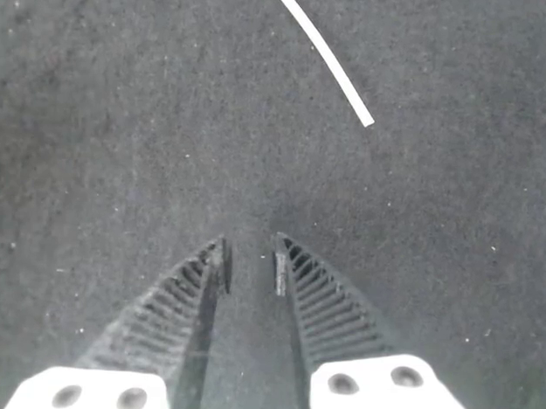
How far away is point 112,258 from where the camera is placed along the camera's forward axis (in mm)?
149

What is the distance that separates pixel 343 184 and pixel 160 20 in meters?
0.10

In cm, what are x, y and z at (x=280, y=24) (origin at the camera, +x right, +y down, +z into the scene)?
(0.3, -7.0, 15.3)

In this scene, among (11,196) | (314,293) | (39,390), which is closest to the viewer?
(39,390)

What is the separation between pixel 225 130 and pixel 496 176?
0.11 m

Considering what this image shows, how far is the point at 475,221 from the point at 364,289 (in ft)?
0.17

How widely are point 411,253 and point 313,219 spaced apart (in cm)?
4.1

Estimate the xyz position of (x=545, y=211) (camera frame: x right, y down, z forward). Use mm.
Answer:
(108, 3, 159)

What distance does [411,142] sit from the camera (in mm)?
156

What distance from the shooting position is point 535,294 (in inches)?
6.27

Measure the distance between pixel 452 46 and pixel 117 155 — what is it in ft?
0.45

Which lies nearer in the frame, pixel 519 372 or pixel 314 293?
pixel 314 293

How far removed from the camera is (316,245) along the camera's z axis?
15.4cm

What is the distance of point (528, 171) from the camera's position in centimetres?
15.9

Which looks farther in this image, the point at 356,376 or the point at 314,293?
the point at 314,293

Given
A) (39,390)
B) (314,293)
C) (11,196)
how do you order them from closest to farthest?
1. (39,390)
2. (314,293)
3. (11,196)

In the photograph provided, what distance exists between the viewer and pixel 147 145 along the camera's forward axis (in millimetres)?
150

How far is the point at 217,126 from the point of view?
0.15 meters

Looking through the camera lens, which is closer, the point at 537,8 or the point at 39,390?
the point at 39,390

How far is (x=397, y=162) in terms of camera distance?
15.6cm

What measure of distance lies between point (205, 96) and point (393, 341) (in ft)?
0.36

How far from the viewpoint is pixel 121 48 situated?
149 mm

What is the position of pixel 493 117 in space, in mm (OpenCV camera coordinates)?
(87, -34, 158)
